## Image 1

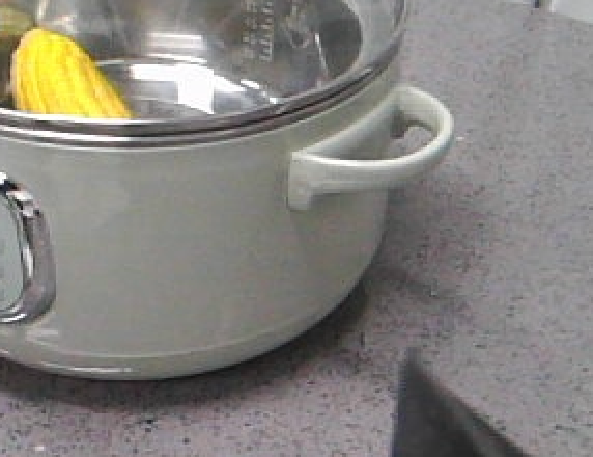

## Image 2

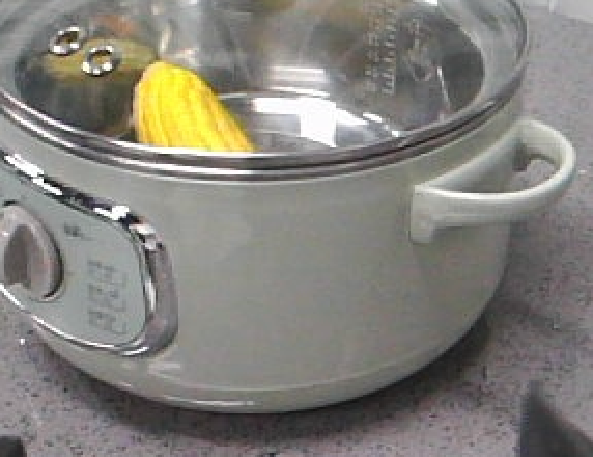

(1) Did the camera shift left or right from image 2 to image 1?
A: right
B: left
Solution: A: right
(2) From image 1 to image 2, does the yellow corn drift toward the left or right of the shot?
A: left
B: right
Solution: B: right
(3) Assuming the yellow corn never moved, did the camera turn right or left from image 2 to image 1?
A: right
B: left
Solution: A: right
